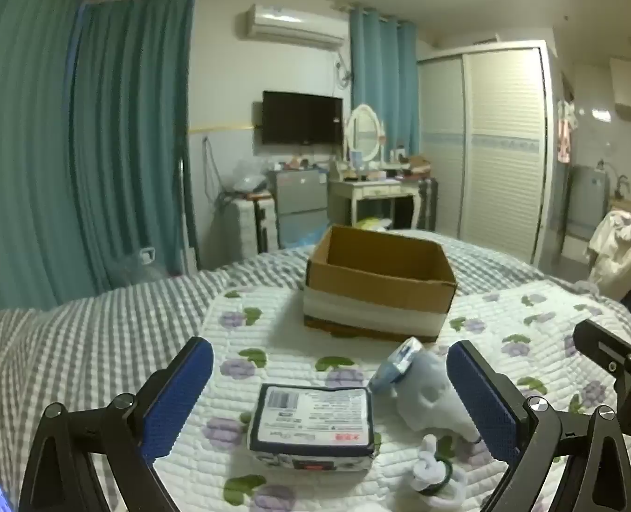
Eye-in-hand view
Can you tell if the point at (287, 380) is closer to the camera than the floral quilt at (273, 333)? Write 1 for yes and 0 for no.

1

Determine whether the open cardboard box at (378, 280) is located at a distance greater than 0.27 meters from the camera. Write 1 for yes and 0 for no.

1

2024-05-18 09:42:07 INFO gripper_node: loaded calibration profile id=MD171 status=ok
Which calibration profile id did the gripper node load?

The gripper node loaded calibration profile MD171.

Give the depth of the small blue-and-white packet at (399, 359) relative to the camera. Round it.

0.28 meters

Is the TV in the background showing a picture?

No, the screen is dark.

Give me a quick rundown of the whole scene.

It's a bedroom seen from over a bed, with an open cardboard box, a labelled pack and some pale items lying on a floral quilt. Dark gripper fingers with blue pads come in from the lower edges. Behind the bed are teal curtains, a wall-mounted TV, an air conditioner, a white dressing table and a sliding-door wardrobe.

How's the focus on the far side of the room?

Slightly soft, but still readable.

Could you estimate how far the wrapped tissue pack at (312, 424) is from the camera? Round it.

0.22 meters

